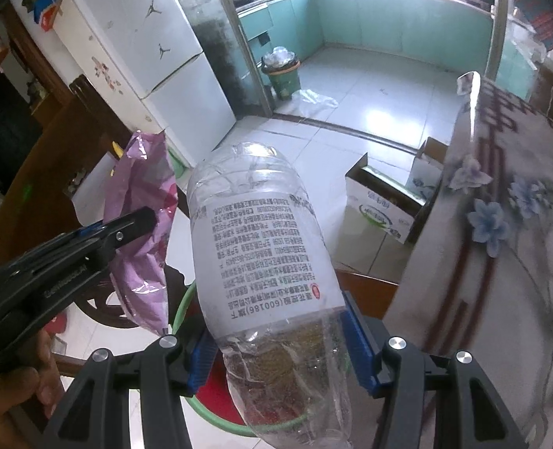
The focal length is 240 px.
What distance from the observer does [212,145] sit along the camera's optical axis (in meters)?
1.510

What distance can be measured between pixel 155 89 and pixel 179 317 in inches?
47.47

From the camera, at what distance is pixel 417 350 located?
6.5cm

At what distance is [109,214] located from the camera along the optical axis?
0.466ft

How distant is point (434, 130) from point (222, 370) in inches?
62.41

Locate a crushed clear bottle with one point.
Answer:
(266, 255)

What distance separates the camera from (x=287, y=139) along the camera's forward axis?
1396 millimetres

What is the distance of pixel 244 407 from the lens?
8.1 cm

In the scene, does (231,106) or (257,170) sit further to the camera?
(231,106)

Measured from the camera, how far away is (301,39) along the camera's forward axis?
1738 mm

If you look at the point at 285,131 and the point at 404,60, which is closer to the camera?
the point at 285,131

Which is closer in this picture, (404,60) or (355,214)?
(355,214)

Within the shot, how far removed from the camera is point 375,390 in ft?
0.189

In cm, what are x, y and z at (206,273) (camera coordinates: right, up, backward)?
(-2.8, -1.9, -9.1)

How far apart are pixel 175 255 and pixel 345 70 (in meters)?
1.926

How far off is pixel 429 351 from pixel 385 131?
1.389m

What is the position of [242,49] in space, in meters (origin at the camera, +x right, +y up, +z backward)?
(-0.201, 1.023, -1.122)

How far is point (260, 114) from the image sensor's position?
1580 millimetres
